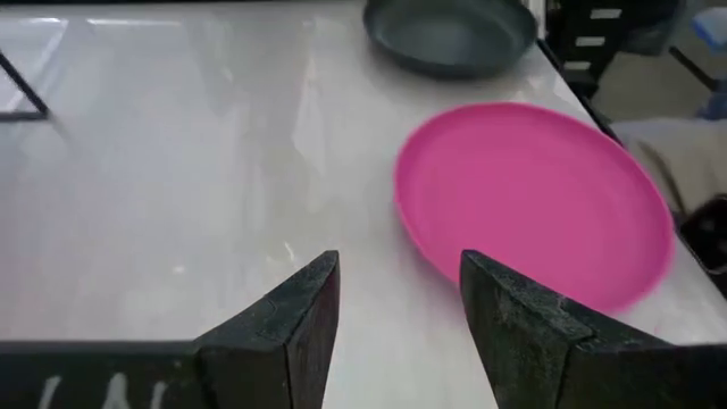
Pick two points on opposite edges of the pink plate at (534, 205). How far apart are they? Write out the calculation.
Real size ≈ 19.5 cm
Edge pixels: (394, 175), (674, 229)
Apparent size = √((674 - 394)² + (229 - 175)²) = 285 px
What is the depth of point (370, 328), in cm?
23.3
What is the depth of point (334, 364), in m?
0.220
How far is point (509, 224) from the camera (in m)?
0.274
